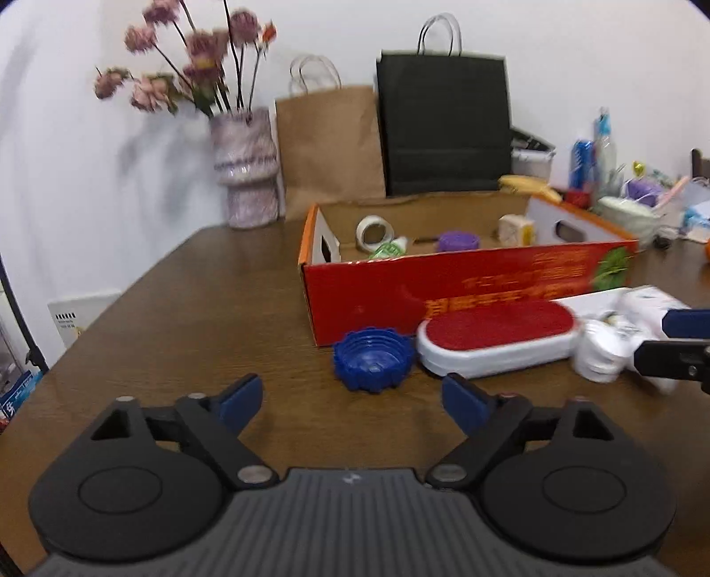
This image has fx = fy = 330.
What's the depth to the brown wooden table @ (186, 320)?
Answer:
31.9 centimeters
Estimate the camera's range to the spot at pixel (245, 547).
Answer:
3.9 centimeters
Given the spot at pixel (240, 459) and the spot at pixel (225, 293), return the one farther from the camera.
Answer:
the spot at pixel (225, 293)
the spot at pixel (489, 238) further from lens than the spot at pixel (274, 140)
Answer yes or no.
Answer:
no
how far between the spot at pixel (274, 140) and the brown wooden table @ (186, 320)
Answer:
47.9 centimeters
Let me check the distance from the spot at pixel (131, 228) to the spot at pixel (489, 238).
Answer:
85.0 centimeters
